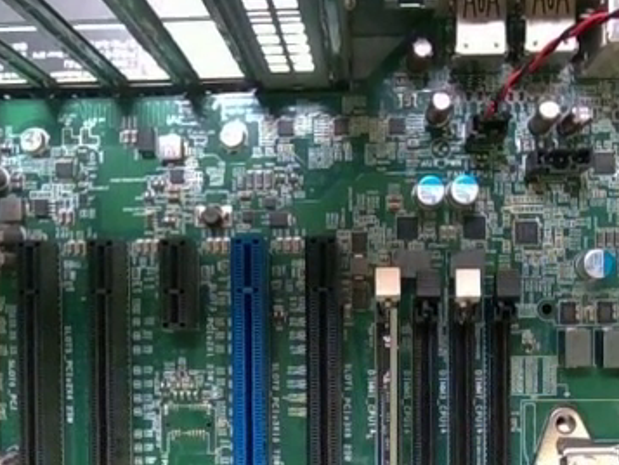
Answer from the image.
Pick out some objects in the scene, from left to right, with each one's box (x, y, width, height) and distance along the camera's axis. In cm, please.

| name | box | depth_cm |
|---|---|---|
| black RAM slot | [158, 236, 43, 95] | 19.2 |
| silver capacitor | [425, 90, 29, 38] | 18.3 |
| silver capacitor | [527, 99, 35, 38] | 18.2 |

